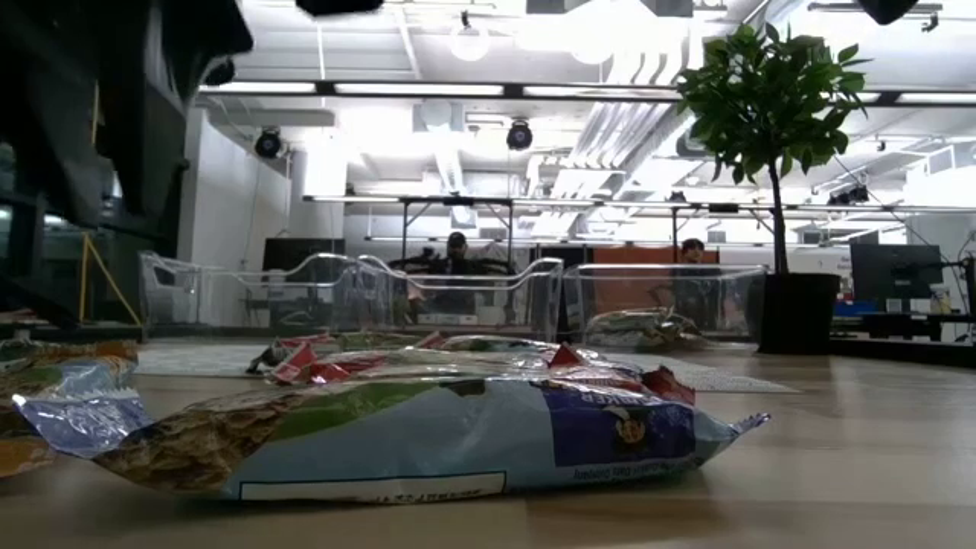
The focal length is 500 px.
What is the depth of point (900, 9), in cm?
44.4
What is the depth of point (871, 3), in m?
0.46
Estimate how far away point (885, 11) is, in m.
0.45
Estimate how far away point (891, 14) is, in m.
0.45
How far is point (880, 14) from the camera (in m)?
0.46
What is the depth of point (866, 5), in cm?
46.4
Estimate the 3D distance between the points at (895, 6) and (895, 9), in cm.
0.6
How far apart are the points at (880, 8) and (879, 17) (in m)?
0.01
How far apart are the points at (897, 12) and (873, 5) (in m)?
0.02
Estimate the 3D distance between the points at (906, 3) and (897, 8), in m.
0.007
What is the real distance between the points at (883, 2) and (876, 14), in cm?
1.4
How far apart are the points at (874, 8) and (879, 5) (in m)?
0.005
